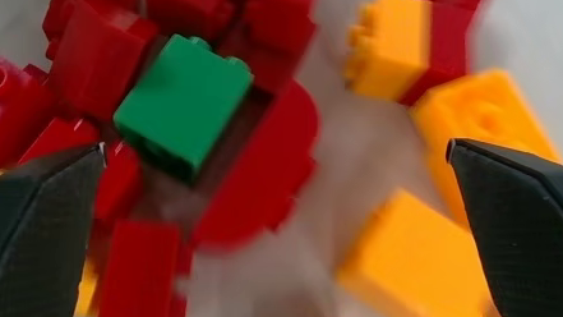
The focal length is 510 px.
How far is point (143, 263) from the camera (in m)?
0.136
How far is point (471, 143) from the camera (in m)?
0.096
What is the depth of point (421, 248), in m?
0.140
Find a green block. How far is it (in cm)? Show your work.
Location: (179, 109)
Edge pixels: (147, 160), (211, 51)
Span in pixels = sqrt((211 - 147)**2 + (160 - 51)**2) = 126 px
Real span ~ 4.0 cm
Distance = focal length * real span / span in pixels = 510 * 4.0 / 126 = 16.2 cm
